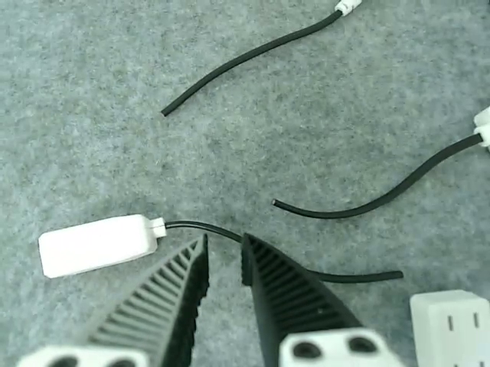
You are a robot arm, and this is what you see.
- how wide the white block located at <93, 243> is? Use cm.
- 2.2 cm
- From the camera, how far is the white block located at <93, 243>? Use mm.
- 163 mm
